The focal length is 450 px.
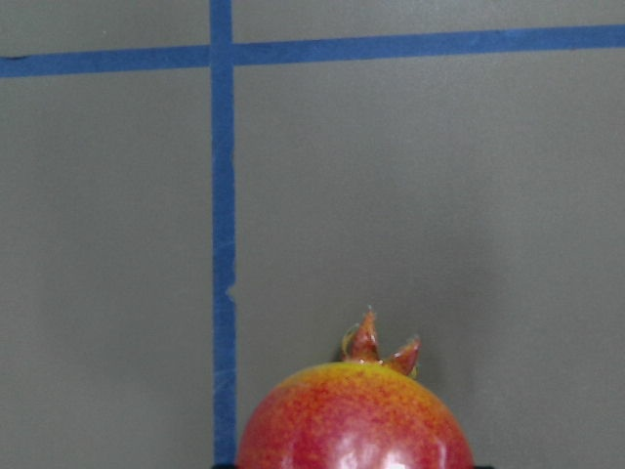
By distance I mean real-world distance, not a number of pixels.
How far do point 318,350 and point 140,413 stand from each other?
8.3cm

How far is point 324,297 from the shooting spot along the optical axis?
0.638 ft

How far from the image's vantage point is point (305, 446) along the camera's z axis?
134 mm

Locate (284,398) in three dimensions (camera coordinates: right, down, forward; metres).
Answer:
(-0.009, 0.054, 0.147)

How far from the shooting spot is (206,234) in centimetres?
19.9

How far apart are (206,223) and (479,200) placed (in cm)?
11.9

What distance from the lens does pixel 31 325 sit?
0.201 meters

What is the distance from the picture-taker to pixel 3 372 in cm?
20.1

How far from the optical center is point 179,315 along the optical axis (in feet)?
0.649

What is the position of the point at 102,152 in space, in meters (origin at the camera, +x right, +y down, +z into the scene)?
(-0.095, -0.036, 0.204)

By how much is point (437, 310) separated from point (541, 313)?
43 millimetres

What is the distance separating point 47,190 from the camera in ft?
0.671

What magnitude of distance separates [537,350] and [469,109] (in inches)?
4.18

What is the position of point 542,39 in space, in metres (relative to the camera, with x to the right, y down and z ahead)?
(0.100, -0.084, 0.195)

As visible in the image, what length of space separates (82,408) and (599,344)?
224 mm

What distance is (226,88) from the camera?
20.2cm

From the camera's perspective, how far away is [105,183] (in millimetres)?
203

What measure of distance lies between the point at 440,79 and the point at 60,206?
17.9 cm
